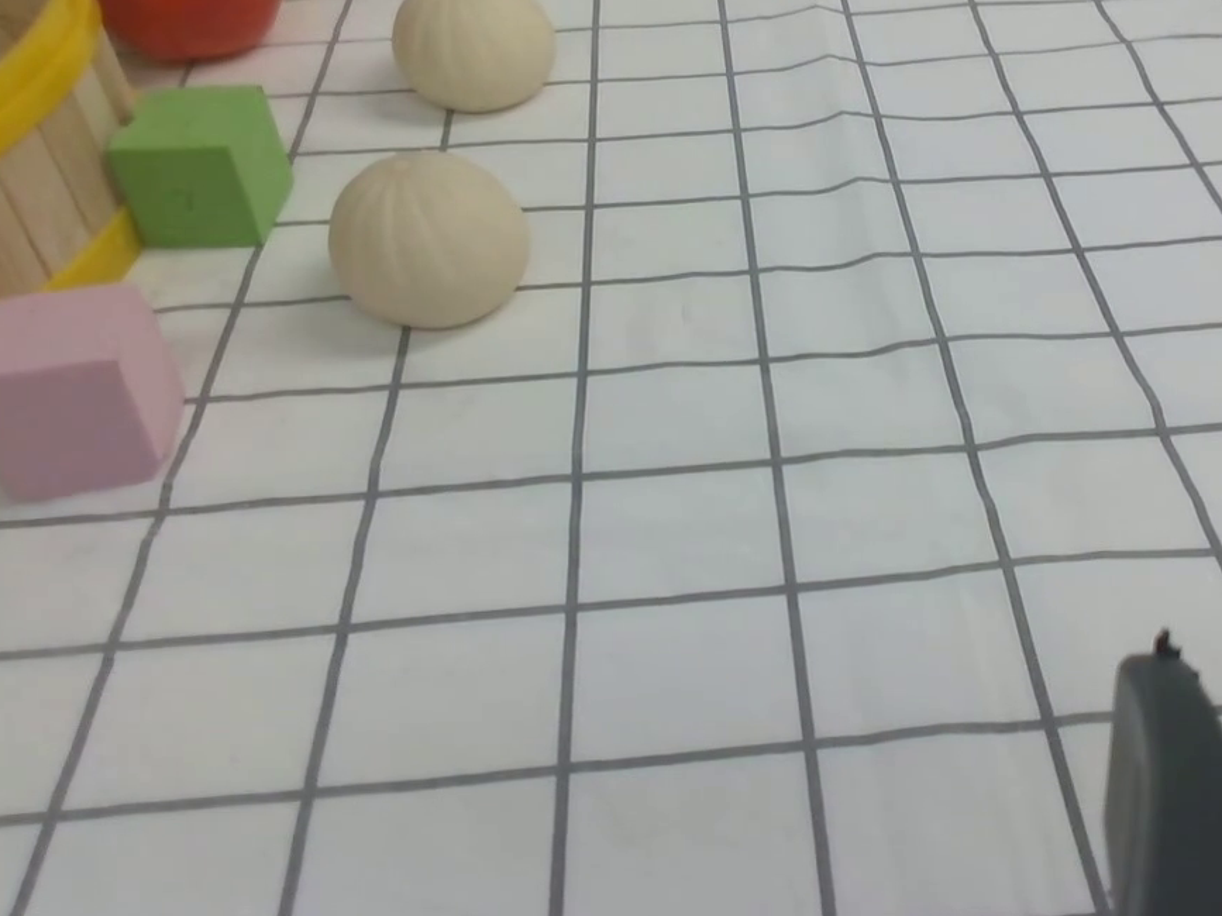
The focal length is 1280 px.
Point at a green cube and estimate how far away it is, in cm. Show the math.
Pixel: (198, 158)
Opposite edges: (198, 87), (202, 245)
Span in the image = sqrt((202 - 198)^2 + (245 - 87)^2) = 158 px
Actual span ≈ 4.7 cm
Depth = focal length * actual span / span in the image = 1280 * 4.7 / 158 = 38.1 cm
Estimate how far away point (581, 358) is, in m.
0.343
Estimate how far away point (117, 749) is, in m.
0.258
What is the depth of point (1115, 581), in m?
0.287
